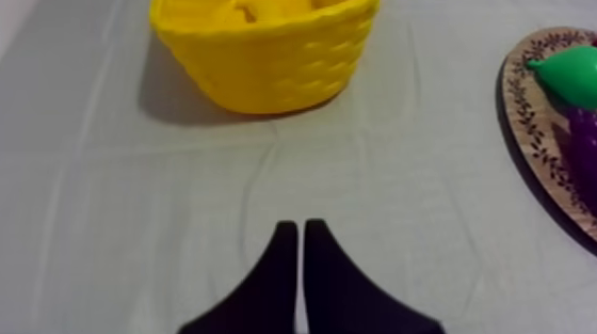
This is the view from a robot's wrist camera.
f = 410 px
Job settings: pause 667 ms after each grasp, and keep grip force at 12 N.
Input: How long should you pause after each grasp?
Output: 667 ms
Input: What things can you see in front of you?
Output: I can see a yellow basket, a round board with a dark leafy border, green and purple items on it, a pale surface and my dark gripper fingers.
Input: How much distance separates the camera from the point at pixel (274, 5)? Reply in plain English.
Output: Looks like 46.6 cm.
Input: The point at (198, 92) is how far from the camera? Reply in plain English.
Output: Roughly 40.5 cm from the viewpoint.
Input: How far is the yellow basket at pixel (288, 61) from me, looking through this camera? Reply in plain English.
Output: Roughly 31.2 cm.
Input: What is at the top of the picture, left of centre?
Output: It is a yellow basket with a woven texture.
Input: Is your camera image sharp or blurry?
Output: Somewhat blurry
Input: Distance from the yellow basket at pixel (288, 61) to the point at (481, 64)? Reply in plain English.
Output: About 23.1 cm apart.
